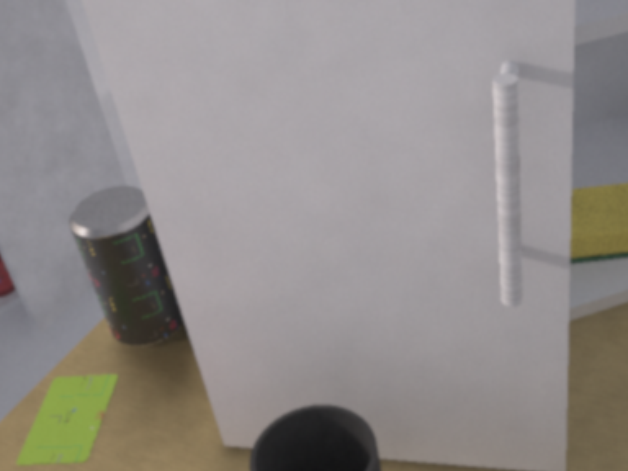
Depth estimate for the can at (126, 265), please.
Options: 0.983m | 0.687m | 0.479m

0.687m

Depth estimate for the card at (67, 421), please.
Options: 1.125m | 0.686m

0.686m

Depth estimate for the point at (452, 110), please.
Options: 0.106m | 0.053m | 0.213m | 0.427m

0.427m

